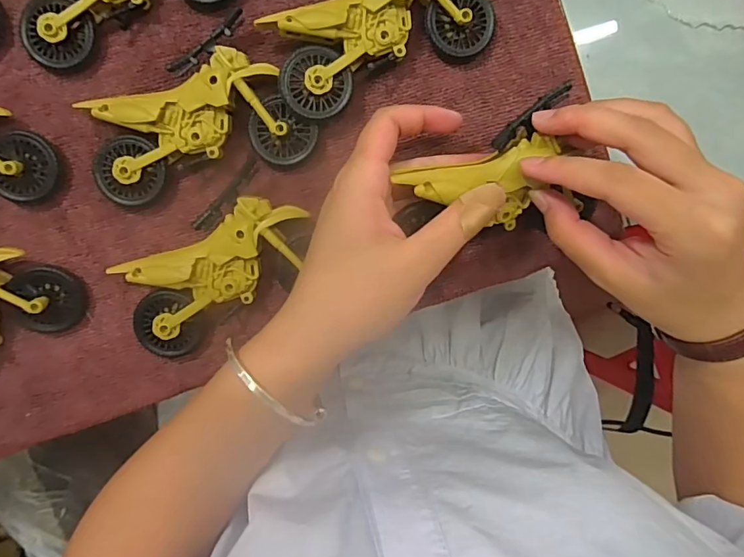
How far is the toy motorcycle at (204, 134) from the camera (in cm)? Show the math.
Edges: (101, 191), (317, 126)
True size: about 11.9 cm
Apparent size = sqrt((317 - 101)^2 + (191 - 126)^2) = 226 px
Focal length: about 480 px
Depth = focal length * true size / apparent size = 480 * 11.9 / 226 = 25.3 cm
